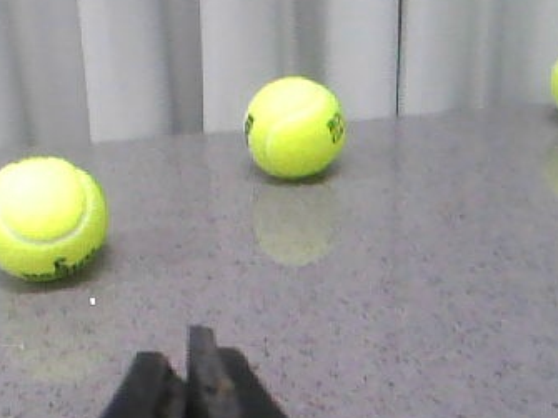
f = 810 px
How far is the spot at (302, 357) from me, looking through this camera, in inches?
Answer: 14.5 inches
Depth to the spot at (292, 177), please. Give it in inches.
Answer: 22.1 inches
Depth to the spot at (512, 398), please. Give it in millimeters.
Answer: 335 millimeters
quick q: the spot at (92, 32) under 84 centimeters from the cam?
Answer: yes
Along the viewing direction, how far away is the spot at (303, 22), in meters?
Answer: 0.679 meters
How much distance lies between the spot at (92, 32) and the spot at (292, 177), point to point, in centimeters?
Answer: 21.6 centimeters
